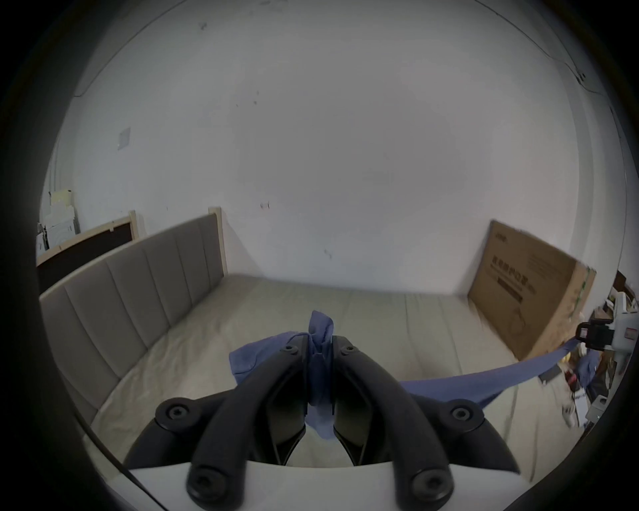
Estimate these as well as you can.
Question: How distant is the surface at (259, 297) from the surface at (300, 370)?
1) 32.0 inches 2) 48.0 inches 3) 21.4 inches
Answer: 1

Question: How far back from the lens is the surface at (300, 370)?
1) 5.2 inches 2) 3.0 inches
Answer: 2

Question: How far off is the surface at (259, 297) from whoever took this picture?
1) 32.7 inches 2) 60.3 inches
Answer: 1

